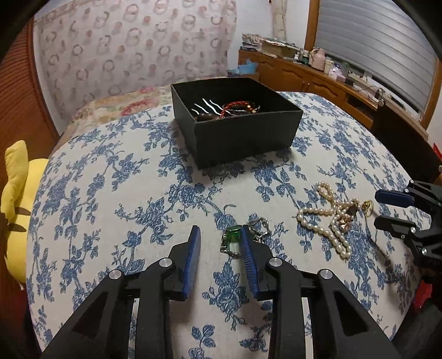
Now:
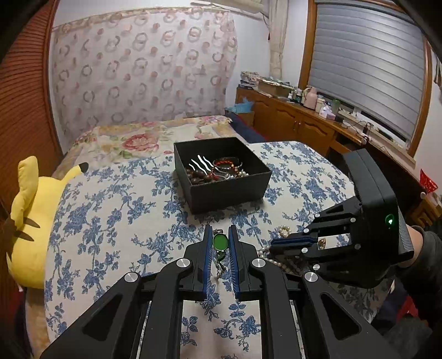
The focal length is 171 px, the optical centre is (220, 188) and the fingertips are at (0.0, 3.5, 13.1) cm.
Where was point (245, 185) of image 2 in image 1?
[269, 127]
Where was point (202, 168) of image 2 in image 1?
[209, 112]
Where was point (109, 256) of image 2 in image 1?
[88, 239]
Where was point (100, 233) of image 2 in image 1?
[79, 208]
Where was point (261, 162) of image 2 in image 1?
[286, 100]
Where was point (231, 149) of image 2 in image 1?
[243, 91]
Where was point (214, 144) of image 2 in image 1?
[222, 84]
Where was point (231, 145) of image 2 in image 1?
[244, 86]
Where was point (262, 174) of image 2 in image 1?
[291, 112]
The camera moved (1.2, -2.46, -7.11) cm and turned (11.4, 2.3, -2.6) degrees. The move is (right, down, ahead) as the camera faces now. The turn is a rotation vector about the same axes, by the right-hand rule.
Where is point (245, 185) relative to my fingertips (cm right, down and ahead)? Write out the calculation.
In image 1: (269, 127)
Lens distortion: too large to triangulate
Estimated depth ≈ 24.6 cm
Right of the camera = (x - centre x) × depth / focal length = (245 - 220) × 24.6 / 171 = 3.6 cm
Down from the camera = (y - centre y) × depth / focal length = (185 - 188) × 24.6 / 171 = -0.4 cm
From the fingertips = (right, down, depth) - fingertips = (3.6, -0.4, 24.6) - (0.0, 3.5, 13.1) = (3.6, -3.9, 11.5) cm
Is that point where the fingertips would close? no
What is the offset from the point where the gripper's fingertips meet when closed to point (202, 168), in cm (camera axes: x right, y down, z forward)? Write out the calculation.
In image 1: (209, 112)
Lens distortion: too large to triangulate
Estimated depth ≈ 31.7 cm
Right of the camera ≈ -3.5 cm
Down from the camera ≈ -3.7 cm
From the fingertips = (right, down, depth) - fingertips = (-3.5, -3.7, 31.7) - (0.0, 3.5, 13.1) = (-3.5, -7.2, 18.6) cm
Is that point where the fingertips would close? no
